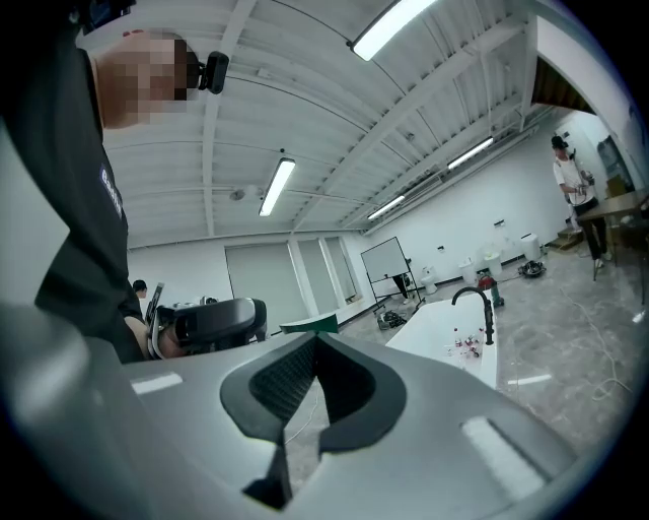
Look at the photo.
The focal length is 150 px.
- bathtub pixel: (441, 340)
